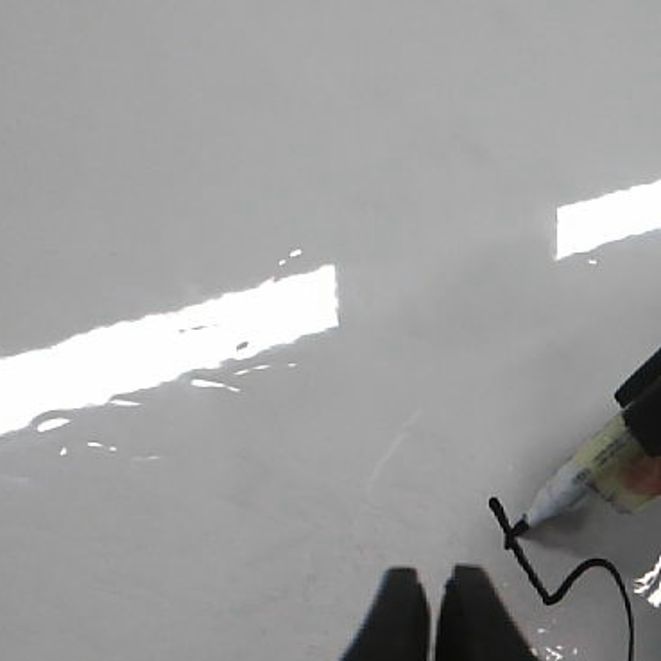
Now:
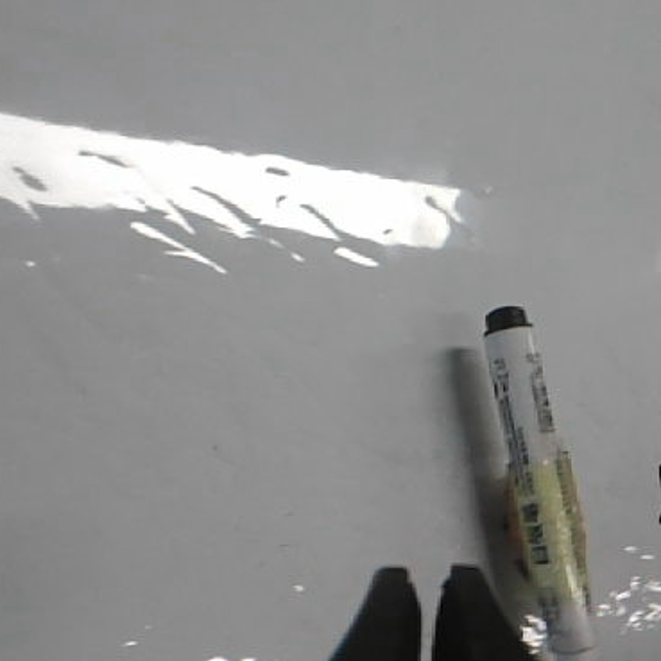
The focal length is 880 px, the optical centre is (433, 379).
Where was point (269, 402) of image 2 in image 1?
[115, 616]
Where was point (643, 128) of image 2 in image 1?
[363, 230]
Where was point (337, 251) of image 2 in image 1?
[127, 461]
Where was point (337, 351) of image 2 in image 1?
[160, 545]
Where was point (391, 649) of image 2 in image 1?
on the gripper
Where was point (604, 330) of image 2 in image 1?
[394, 413]
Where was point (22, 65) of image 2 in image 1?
out of view
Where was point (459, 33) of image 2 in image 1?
[166, 230]
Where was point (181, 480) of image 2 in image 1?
out of view
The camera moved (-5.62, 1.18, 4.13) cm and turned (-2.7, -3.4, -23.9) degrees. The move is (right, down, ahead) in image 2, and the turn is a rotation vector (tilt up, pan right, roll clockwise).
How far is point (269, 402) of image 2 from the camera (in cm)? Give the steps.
Same point in image 1: (115, 616)
Lens distortion: small
With the camera's turn undone = (115, 616) rotated by (2.7, 3.4, 23.9) degrees = (116, 435)
Parallax in x = 116 - 269 = -153 px
Pixels from centre = 116 - 433 = -317 px
Depth = (focal length * move right - pixels from centre * move ahead) / parallax = (880 * (-5.62) - (-317) * 4.13) / (-153) = (-4945.6 - (-1309.21)) / (-153) = -3636.39 / (-153) = 23.8 cm
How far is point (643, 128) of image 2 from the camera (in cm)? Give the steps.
Same point in image 1: (363, 230)
Lens distortion: small
With the camera's turn undone = (363, 230) rotated by (2.7, 3.4, 23.9) degrees = (489, 183)
Parallax in x = 489 - 643 = -154 px
Pixels from centre = 489 - 433 = 56 px
Depth = (focal length * move right - pixels from centre * move ahead) / parallax = (880 * (-5.62) - 56 * 4.13) / (-154) = (-4945.6 - 231.28) / (-154) = -5176.88 / (-154) = 33.6 cm
